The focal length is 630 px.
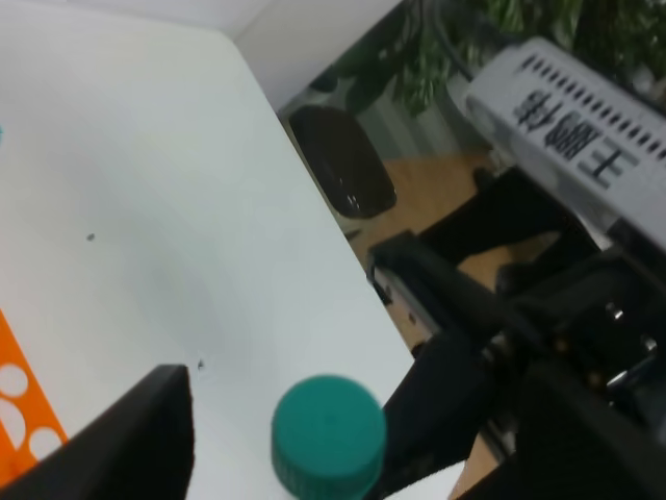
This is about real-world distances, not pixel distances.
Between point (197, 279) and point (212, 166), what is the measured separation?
140 mm

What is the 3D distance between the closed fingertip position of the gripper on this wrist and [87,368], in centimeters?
32.9

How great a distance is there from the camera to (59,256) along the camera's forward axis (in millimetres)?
429

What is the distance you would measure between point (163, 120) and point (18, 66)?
0.135 m

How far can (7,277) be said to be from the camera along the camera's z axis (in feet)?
1.288

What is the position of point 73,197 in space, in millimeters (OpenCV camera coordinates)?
(-192, -41, 461)

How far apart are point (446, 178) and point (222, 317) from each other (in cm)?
266.6

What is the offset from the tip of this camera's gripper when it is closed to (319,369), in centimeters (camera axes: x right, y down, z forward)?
(-2.1, 7.8, 46.9)

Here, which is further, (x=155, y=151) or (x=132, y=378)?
(x=155, y=151)

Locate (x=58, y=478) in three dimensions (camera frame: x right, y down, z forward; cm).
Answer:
(-3.6, 2.9, 8.2)

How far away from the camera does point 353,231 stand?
1500 millimetres

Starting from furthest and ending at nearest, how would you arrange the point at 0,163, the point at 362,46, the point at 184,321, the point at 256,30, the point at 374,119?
the point at 374,119, the point at 362,46, the point at 256,30, the point at 184,321, the point at 0,163

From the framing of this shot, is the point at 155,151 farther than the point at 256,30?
No

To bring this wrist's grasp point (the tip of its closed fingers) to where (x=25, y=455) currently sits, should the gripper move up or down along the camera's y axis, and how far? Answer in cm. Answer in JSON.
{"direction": "down", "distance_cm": 6.9}

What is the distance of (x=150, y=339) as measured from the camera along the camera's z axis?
45.6cm

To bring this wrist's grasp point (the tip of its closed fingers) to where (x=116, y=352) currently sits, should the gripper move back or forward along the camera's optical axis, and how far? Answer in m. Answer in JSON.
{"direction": "forward", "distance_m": 0.305}

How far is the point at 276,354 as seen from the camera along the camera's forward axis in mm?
554

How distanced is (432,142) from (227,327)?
2790mm

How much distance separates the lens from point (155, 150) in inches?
21.94

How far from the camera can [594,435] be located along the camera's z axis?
9.3 cm

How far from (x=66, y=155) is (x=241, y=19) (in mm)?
360

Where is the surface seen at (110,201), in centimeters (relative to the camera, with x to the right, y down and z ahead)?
(-17.5, -4.0, 48.8)

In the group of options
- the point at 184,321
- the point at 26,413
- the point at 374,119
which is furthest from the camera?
the point at 374,119

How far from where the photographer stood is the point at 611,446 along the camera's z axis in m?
0.089

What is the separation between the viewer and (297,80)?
3.351 ft

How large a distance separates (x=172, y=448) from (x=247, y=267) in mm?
475

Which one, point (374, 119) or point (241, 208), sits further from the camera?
point (374, 119)
